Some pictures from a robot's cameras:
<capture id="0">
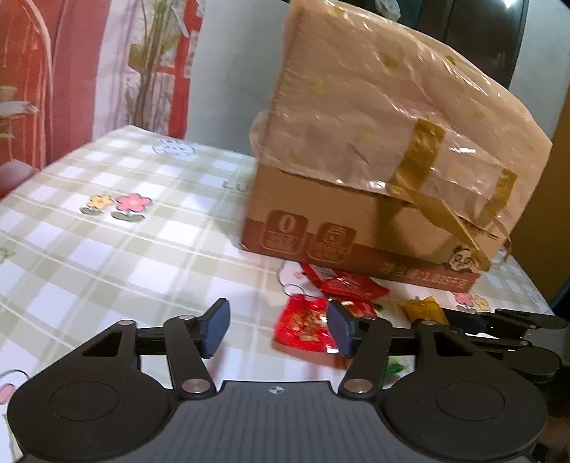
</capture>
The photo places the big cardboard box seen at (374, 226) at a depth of 232 millimetres.
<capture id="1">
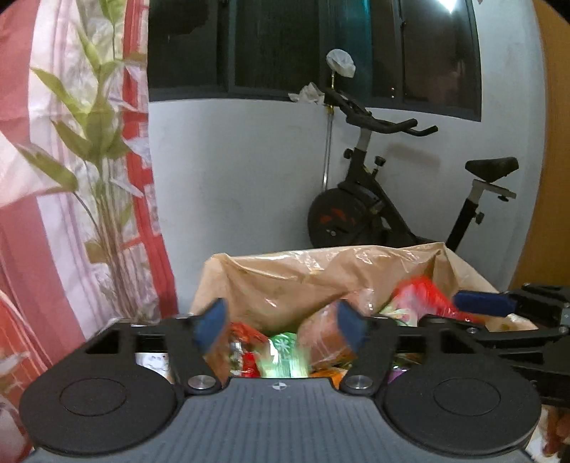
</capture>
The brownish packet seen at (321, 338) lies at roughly 254 millimetres from the camera.
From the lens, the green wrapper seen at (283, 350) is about 256 millimetres away.
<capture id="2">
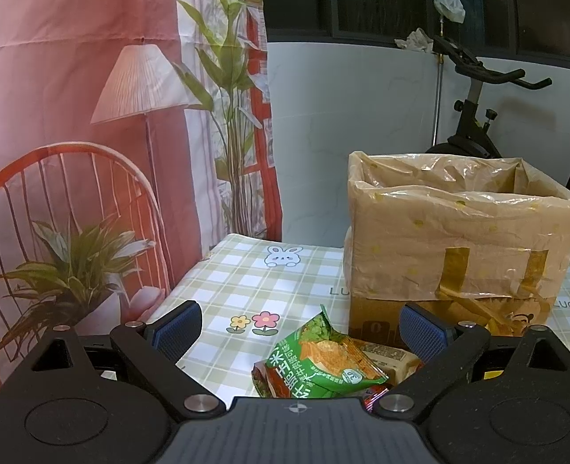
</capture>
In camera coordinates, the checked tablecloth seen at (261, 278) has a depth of 588 millimetres.
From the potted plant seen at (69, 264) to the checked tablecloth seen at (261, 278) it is 326 millimetres.
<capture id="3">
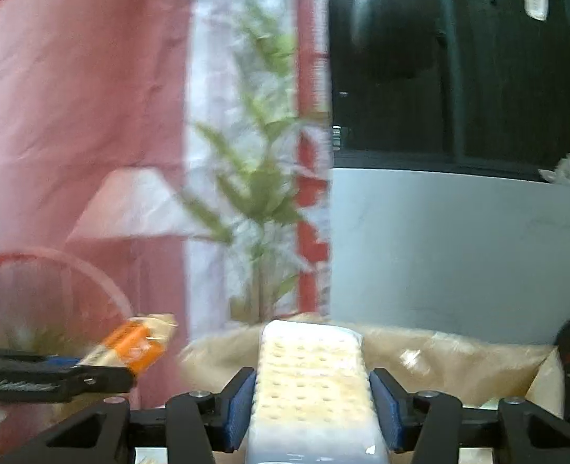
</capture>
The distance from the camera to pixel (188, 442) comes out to 68 millimetres.
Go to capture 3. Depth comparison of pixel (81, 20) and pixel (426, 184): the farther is pixel (426, 184).
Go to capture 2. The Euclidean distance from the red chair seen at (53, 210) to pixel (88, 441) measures 416 millimetres.
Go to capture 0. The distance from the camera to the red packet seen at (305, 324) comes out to 185 millimetres.
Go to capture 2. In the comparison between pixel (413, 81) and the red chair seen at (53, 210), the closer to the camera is the red chair seen at (53, 210).
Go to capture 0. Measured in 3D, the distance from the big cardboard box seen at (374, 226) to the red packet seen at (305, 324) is 105 millimetres.
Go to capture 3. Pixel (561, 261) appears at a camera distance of 1241 millimetres.
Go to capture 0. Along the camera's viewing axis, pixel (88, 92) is 342 millimetres out.
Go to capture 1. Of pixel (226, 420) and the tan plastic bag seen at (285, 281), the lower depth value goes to pixel (226, 420).
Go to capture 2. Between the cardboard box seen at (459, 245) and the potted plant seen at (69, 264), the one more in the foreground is the cardboard box.
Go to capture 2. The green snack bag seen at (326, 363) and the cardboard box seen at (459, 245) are 188 millimetres apart.
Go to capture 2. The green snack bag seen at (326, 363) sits 320 millimetres from the camera.
